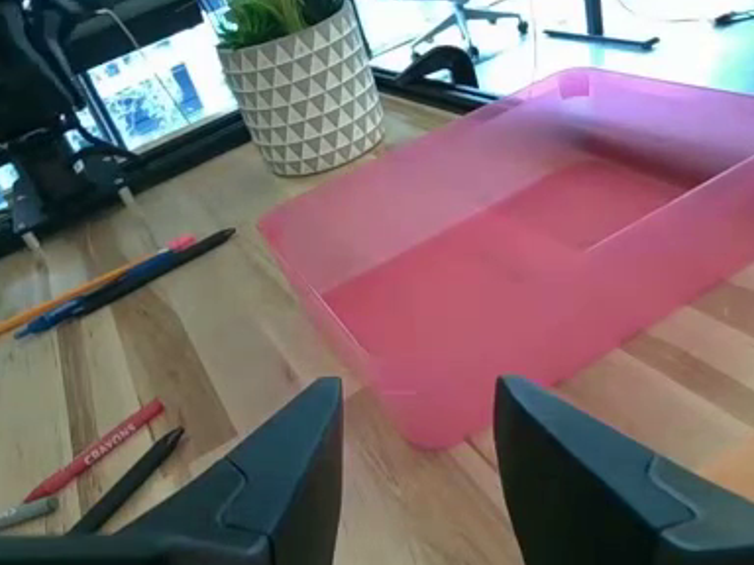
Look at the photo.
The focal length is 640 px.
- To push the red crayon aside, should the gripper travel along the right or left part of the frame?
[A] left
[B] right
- [A] left
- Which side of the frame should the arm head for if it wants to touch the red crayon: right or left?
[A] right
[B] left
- [B] left
